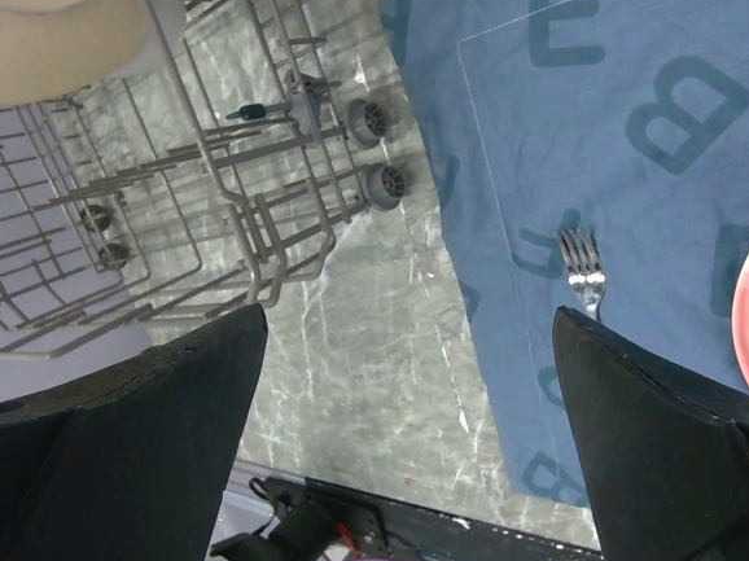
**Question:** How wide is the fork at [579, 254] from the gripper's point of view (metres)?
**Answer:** 0.022 metres.

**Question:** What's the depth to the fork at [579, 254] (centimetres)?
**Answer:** 32.9 centimetres.

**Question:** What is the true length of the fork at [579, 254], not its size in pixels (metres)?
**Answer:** 0.058 metres.

